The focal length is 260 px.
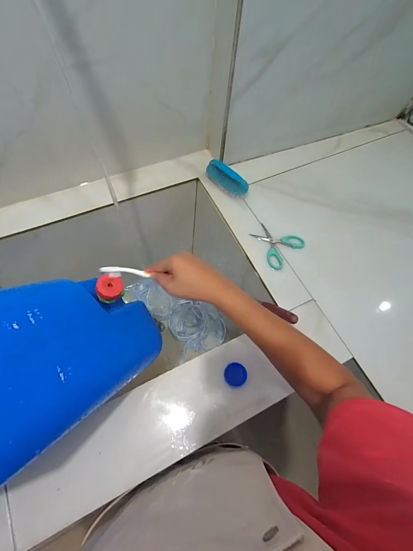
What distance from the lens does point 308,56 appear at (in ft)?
1.746

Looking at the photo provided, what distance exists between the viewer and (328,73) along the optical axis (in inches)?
23.00

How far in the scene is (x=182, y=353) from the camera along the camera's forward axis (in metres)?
0.852

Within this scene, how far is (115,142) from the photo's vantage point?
1.932ft

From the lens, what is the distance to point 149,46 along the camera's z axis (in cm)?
48.3

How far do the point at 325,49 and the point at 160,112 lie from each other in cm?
36.3

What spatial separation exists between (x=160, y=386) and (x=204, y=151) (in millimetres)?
593

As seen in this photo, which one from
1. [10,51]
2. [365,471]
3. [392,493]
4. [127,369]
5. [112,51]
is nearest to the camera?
[392,493]

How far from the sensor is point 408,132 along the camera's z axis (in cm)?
75.9

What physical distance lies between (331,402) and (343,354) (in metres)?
0.202

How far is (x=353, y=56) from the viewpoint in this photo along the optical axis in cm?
56.9

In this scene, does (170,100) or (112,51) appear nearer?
(112,51)

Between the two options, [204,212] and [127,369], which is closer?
[127,369]

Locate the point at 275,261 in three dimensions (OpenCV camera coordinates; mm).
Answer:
(149, -31, 562)

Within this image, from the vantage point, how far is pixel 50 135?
20.28 inches

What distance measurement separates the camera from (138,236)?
733mm

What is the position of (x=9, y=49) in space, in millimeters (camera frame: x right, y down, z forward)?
(-306, -351, 404)

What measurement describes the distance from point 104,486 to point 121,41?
734 mm

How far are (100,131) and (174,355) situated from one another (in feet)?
2.140

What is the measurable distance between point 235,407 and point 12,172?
64.2cm

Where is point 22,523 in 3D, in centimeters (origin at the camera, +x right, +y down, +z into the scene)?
(-25.7, 34.7, 36.4)

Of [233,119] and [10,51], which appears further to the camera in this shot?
[233,119]

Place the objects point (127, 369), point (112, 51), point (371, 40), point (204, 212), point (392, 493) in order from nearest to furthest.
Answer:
point (392, 493) → point (127, 369) → point (112, 51) → point (371, 40) → point (204, 212)
